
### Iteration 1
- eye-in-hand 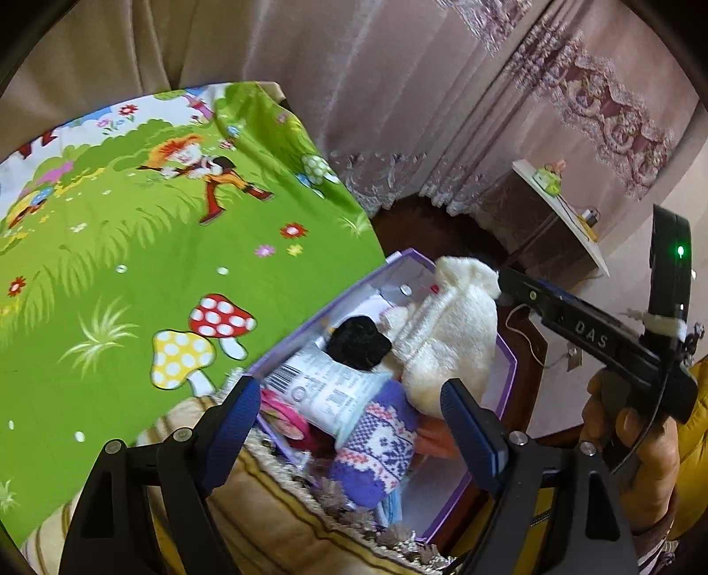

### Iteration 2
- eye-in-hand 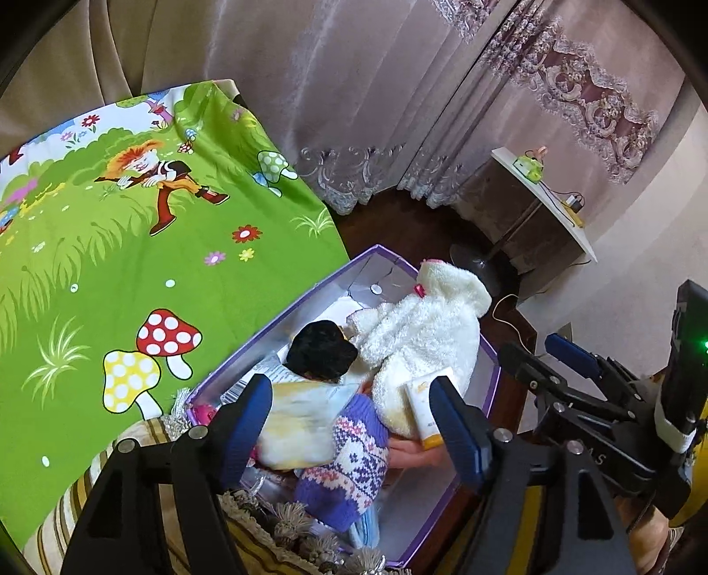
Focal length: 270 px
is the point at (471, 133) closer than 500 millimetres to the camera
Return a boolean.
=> False
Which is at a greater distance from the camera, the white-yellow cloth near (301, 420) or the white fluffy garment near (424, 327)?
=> The white fluffy garment
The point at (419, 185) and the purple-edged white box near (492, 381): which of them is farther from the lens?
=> The point at (419, 185)
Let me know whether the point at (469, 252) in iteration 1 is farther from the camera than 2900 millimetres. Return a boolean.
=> False
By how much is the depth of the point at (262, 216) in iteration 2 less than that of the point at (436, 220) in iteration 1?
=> 1338 millimetres
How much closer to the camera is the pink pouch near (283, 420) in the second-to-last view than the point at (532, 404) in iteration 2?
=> 801 millimetres
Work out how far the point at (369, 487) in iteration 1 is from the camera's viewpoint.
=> 203 millimetres
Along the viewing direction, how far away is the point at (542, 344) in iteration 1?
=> 1377 millimetres
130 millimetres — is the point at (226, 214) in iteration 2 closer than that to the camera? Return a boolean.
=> False
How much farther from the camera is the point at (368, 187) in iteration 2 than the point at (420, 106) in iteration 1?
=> 468 millimetres
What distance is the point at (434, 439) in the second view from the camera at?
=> 238 millimetres
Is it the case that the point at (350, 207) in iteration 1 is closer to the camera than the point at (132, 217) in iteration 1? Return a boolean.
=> False
